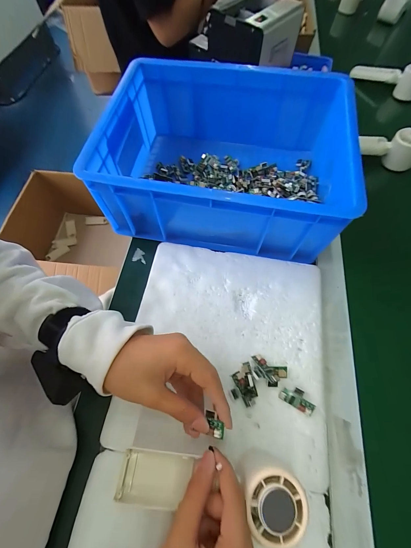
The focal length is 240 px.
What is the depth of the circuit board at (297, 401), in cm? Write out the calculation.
Edges: (282, 389), (314, 409)
Actual size ≈ 4.5 cm
Size in the image = √((314 − 282)² + (409 − 389)²) = 38 px
Depth = focal length × actual size / size in the image = 240 × 4.5 / 38 = 28.4 cm
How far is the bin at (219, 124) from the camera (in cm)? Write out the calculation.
Edges: (73, 166), (366, 190)
Actual size ≈ 45.6 cm
Size in the image = √((366 − 73)² + (190 − 166)²) = 294 px
Depth = focal length × actual size / size in the image = 240 × 45.6 / 294 = 37.2 cm
